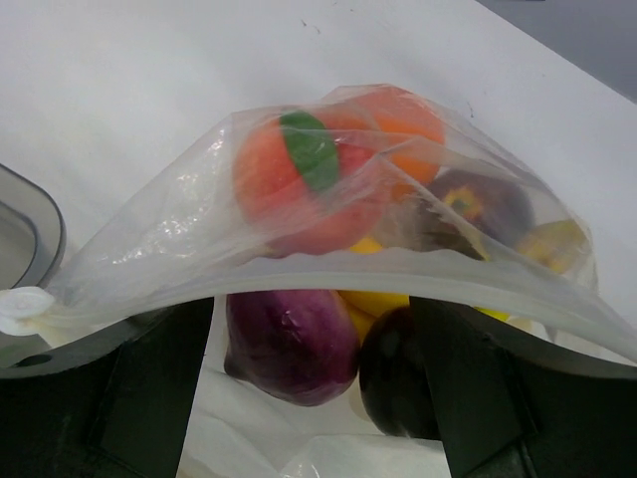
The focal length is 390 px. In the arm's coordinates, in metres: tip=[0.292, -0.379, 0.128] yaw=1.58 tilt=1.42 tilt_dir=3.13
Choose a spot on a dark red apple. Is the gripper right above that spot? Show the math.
Dark red apple: at (294, 344)
Spot straight below the gripper: (296, 367)
Error right in the image ≈ -0.007 m
Error up in the image ≈ -0.019 m (measured in the arm's xy plane; from this camera angle, the point appears above the landing spot)
Image right, in the arm's axes = (cos(yaw), sin(yaw)) = (cos(1.58), sin(1.58)) = (-0.009, 1.000)
Image up, in the arm's axes = (-sin(yaw), cos(yaw)) = (-1.000, -0.009)
Move = error right * image right + error up * image up = -0.007 * (-0.009, 1.000) + (-0.019) * (-1.000, -0.009) = (0.019, -0.007) m
Goal = tip + move = (0.292, -0.379) + (0.019, -0.007) = (0.311, -0.386) m
Distance to move = sqrt(0.019^2 + (-0.007)^2) = 0.02025 m
Lined up (within 0.02 m)? 0.02025 >= 0.02, so no
